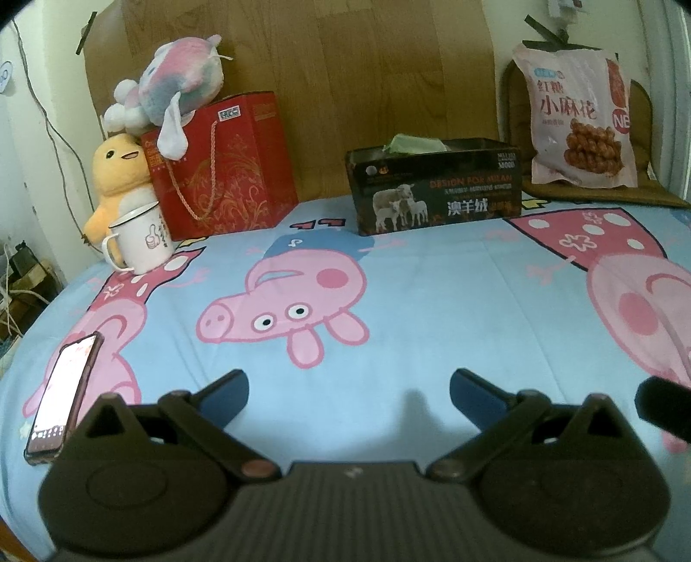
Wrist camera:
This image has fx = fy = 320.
Determine whether the surface at (162,412) is located at a distance greater than 3 centimeters from the camera. Answer in JSON. -> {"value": true}
quick q: the plush toy at (173,87) under 10 centimeters from the cam? Answer in JSON. -> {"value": false}
Give the pixel coordinates of the pink snack bag. Answer in JSON. -> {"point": [579, 117]}
Distance from camera: which is greater, the surface at (509,209) or the surface at (224,166)? Answer in JSON. -> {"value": "surface at (224,166)"}
What is the depth value of the yellow plush in centimetres? Answer in JSON. -> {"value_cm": 37.3}
